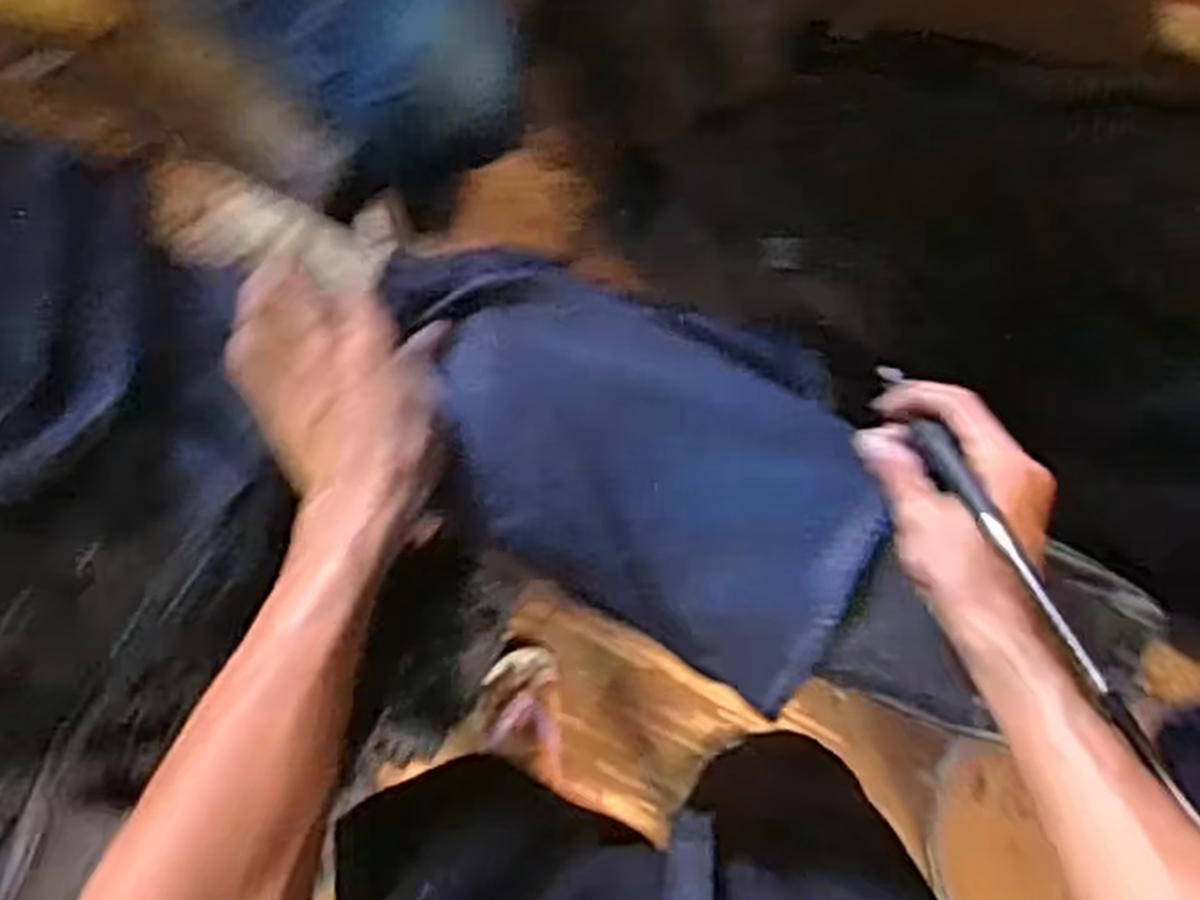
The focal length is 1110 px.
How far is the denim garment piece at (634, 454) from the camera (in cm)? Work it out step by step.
Endpoints: (382, 282), (862, 576)
Physical span ~ 32.5 cm
Span in pixels = sqrt((862 - 382)**2 + (576 - 282)**2) = 563 px
Distance = focal length * physical span / span in pixels = 1110 * 32.5 / 563 = 64.1 cm
